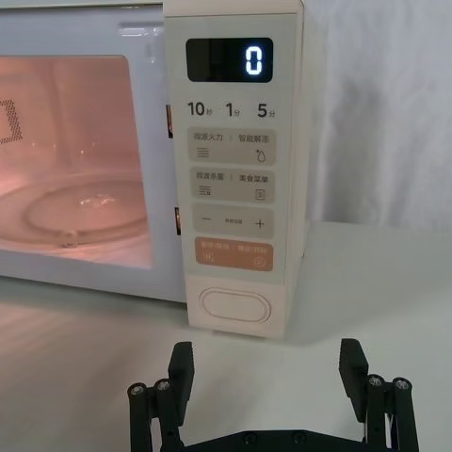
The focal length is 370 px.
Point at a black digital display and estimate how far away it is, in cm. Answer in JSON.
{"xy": [242, 60], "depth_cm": 21.5}
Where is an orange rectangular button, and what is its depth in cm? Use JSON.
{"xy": [213, 251], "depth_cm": 27.4}
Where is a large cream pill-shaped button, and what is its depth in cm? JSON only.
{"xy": [223, 303], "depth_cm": 29.2}
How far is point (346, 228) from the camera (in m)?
0.517
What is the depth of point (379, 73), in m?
0.520
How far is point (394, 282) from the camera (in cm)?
39.5
